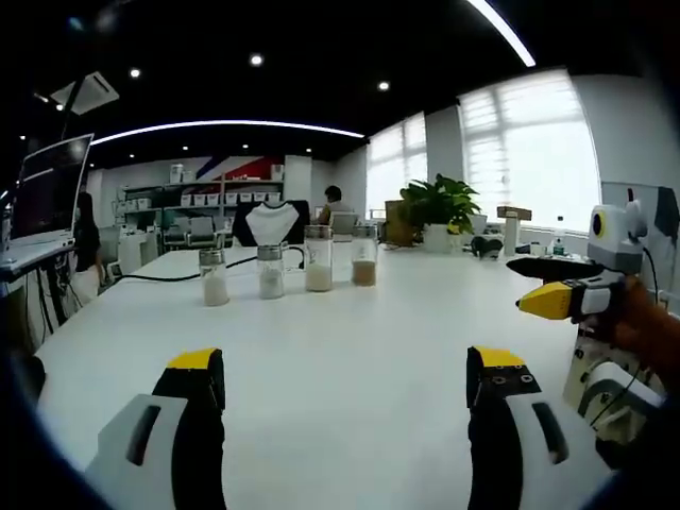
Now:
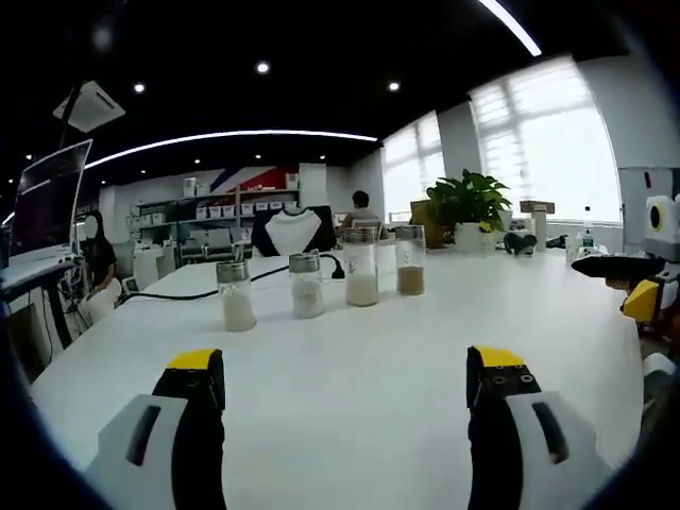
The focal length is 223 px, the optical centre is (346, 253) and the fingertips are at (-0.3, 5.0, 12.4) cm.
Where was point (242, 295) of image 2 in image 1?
[219, 278]
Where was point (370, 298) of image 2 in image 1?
[324, 285]
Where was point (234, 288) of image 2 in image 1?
[213, 272]
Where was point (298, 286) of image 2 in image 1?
[264, 272]
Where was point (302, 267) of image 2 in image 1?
[269, 256]
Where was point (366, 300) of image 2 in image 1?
[320, 287]
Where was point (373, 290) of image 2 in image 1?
[328, 279]
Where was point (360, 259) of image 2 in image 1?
[319, 252]
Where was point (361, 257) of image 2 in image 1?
[320, 251]
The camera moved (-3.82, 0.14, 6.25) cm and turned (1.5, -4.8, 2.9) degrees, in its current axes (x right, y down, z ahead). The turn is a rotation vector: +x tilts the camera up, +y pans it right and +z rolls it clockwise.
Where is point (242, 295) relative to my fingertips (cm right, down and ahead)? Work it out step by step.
Match in image 1: (219, 278)
Lens distortion: too large to triangulate
Depth ≈ 25.1 cm
Right of the camera ≈ -12.8 cm
Down from the camera ≈ 5.1 cm
From the fingertips = (right, down, depth) - fingertips = (-12.8, 5.1, 25.1) - (-0.3, 5.0, 12.4) = (-12.5, 0.1, 12.7) cm
Would the fingertips close on that exact spot? no
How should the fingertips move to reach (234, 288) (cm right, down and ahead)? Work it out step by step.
Match in image 1: (213, 272)
Lens distortion: too large to triangulate
Depth ≈ 24.4 cm
Right of the camera ≈ -13.6 cm
Down from the camera ≈ 4.2 cm
From the fingertips = (right, down, depth) - fingertips = (-13.6, 4.2, 24.4) - (-0.3, 5.0, 12.4) = (-13.3, -0.8, 12.0) cm
Would the fingertips close on that exact spot? no
